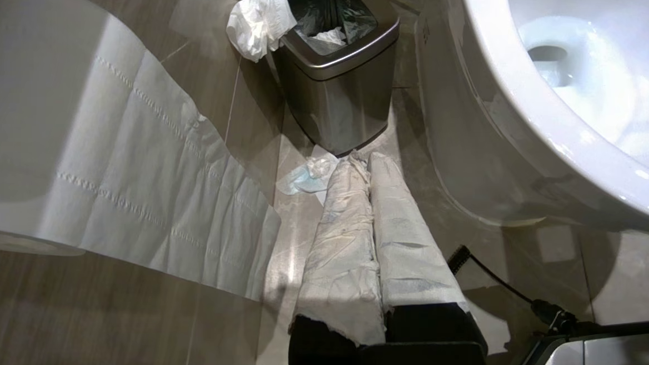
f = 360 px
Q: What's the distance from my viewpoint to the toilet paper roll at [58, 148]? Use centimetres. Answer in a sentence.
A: It's roughly 14.0 cm from the lens.
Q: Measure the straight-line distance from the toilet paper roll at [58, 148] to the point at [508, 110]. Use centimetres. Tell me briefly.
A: About 36.4 cm.
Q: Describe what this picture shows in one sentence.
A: A gripper with two long, pale, wrapped fingers reaches down toward the tiled floor of a bathroom, with a toilet on the right, a trash bin at the top and toilet paper hanging on the left.
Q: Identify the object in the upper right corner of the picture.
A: It is a white toilet with its bowl open.
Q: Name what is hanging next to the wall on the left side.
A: White toilet paper
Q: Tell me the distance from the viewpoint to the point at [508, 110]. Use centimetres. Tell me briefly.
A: Approximately 35.4 cm.
